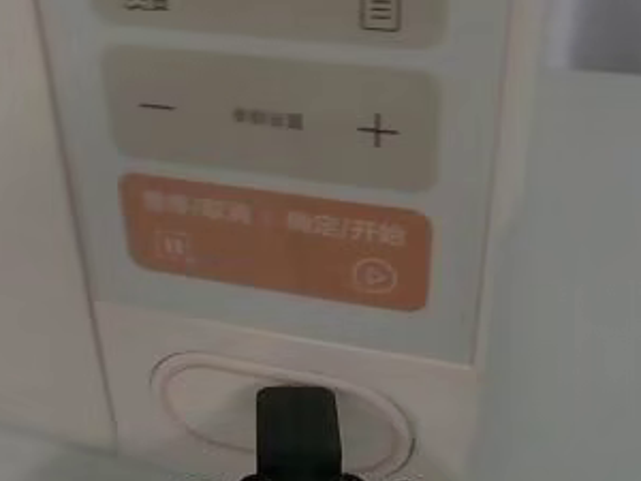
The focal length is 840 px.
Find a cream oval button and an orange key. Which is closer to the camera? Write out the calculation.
Cream oval button: pixel (201, 396), depth ≈ 18.2 cm
Orange key: pixel (274, 240), depth ≈ 15.5 cm
Depths: 15.5 < 18.2
Answer: orange key
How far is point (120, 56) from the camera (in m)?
0.145
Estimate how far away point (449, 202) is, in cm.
14.1
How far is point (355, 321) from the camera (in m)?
0.159
